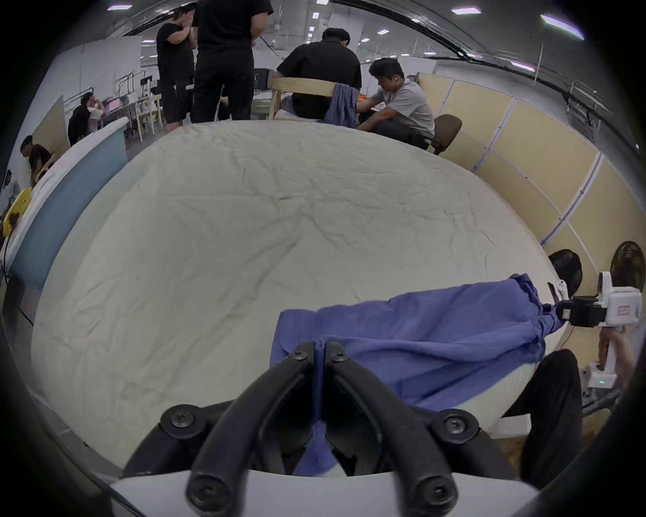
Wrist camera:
[request] For this photo, is pixel [395, 175] or pixel [328, 219] closer to the camera? Use a full sentence.
[reply] Between pixel [328, 219] and pixel [395, 175], the nearer to the camera turns out to be pixel [328, 219].
[request] For this photo, is pixel [259, 291] or pixel [444, 240] closer to the camera? Use a full sentence.
[reply] Between pixel [444, 240] and pixel [259, 291], the nearer to the camera turns out to be pixel [259, 291].
[request] For this photo, is pixel [458, 384] or pixel [301, 204] closer to the camera? Use a full sentence.
[reply] Between pixel [301, 204] and pixel [458, 384], the nearer to the camera turns out to be pixel [458, 384].
[request] Checking: how far is pixel [245, 197] from my camera right now? Use a full sentence.
[reply] The distance between the camera and pixel [245, 197] comes out to 33.5 cm.
[request] Give the 3D distance separating pixel [444, 240] and pixel [301, 204]. Use a full sentence.
[reply] The real-world distance between pixel [444, 240] and pixel [301, 204] is approximately 31.8 cm.
[request] Measure the straight-line distance from pixel [458, 384] to pixel [395, 175]. Tell me briefly.
[reply] The straight-line distance between pixel [458, 384] and pixel [395, 175] is 55.4 cm.
